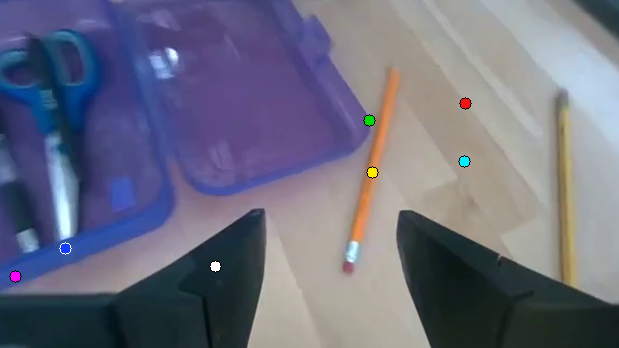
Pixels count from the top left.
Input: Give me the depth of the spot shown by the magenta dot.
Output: Roughly 196 mm
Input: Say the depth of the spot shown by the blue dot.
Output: Roughly 193 mm
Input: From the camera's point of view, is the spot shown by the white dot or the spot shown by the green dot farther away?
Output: The spot shown by the green dot
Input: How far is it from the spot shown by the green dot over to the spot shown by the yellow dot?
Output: Roughly 49 mm
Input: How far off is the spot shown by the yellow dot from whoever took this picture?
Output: Roughly 255 mm
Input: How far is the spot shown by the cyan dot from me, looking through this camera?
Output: Roughly 270 mm
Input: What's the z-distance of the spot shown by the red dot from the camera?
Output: Roughly 296 mm
